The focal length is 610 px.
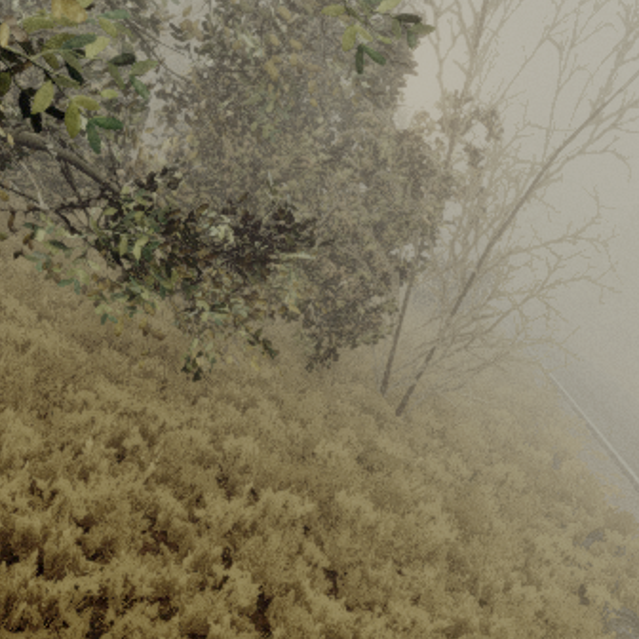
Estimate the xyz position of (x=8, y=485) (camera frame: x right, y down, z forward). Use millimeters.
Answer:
(-2595, 1422, 5176)

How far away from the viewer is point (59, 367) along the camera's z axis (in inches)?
295

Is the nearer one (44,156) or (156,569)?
(156,569)

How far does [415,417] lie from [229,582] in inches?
274

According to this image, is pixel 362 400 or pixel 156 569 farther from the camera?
pixel 362 400

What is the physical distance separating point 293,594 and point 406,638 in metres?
1.23

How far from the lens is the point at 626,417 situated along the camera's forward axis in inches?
951

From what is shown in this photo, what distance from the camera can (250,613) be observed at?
218 inches

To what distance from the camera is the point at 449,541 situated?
7564mm

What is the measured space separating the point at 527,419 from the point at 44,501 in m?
13.1

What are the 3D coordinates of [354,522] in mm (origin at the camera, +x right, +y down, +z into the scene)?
(459, 2617, 7540)

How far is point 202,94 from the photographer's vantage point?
31.9 ft

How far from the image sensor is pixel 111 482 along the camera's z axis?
567 cm

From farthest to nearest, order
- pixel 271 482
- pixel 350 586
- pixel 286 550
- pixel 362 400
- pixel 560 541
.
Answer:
pixel 362 400, pixel 560 541, pixel 271 482, pixel 350 586, pixel 286 550

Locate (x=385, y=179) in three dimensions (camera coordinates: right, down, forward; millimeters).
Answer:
(1187, -2390, 11005)

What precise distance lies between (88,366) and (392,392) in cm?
652

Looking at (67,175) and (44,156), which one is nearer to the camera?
(67,175)

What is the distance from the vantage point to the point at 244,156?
10.8 meters

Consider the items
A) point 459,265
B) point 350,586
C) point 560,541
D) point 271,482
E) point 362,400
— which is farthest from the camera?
point 362,400

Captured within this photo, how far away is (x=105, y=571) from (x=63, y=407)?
106 inches

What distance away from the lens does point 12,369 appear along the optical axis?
6864 millimetres

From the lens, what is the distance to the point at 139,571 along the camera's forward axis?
488cm
